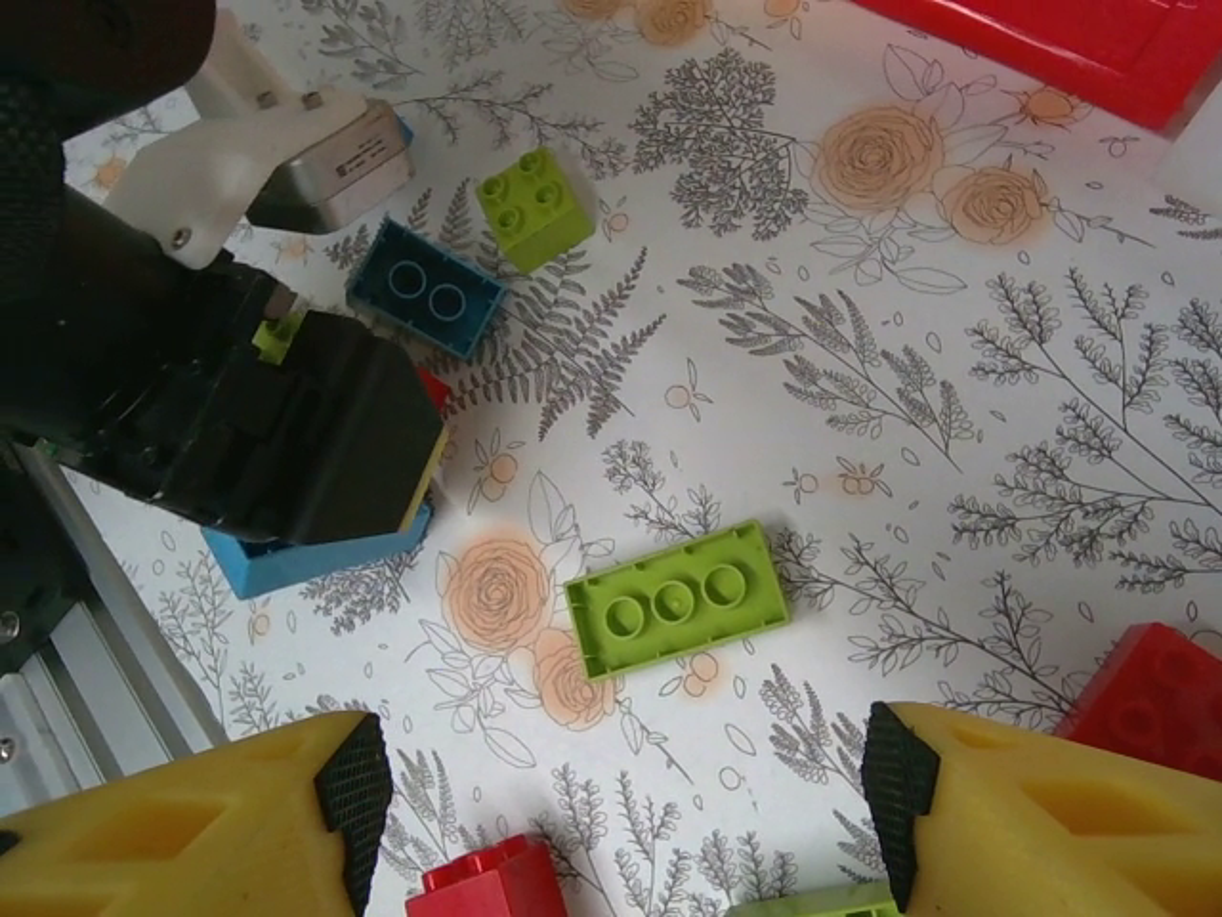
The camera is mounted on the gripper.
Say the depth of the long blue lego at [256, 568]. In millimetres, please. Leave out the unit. 216
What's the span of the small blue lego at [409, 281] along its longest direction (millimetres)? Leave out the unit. 50
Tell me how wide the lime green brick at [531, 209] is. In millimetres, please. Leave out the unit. 32
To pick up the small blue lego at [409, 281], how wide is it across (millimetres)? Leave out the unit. 31
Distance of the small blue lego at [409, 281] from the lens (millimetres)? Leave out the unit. 275
